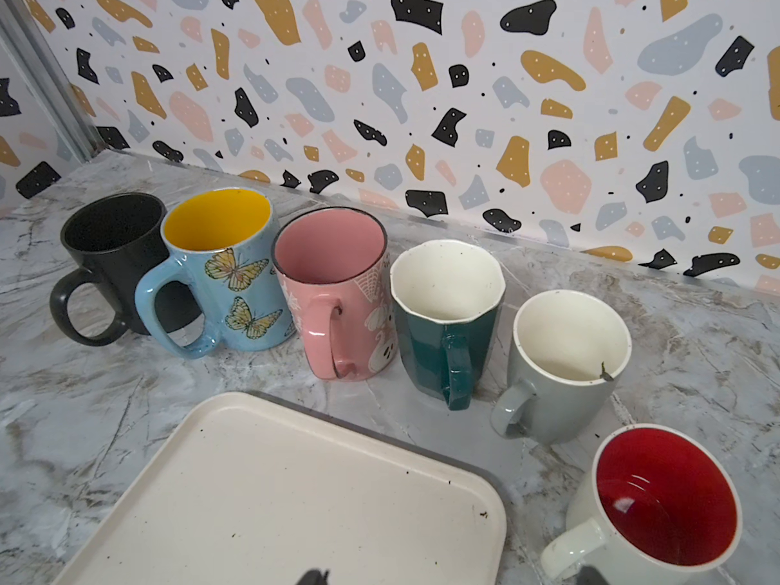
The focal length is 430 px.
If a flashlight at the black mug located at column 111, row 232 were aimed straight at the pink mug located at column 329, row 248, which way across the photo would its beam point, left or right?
right
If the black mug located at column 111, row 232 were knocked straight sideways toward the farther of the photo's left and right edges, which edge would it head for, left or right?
right
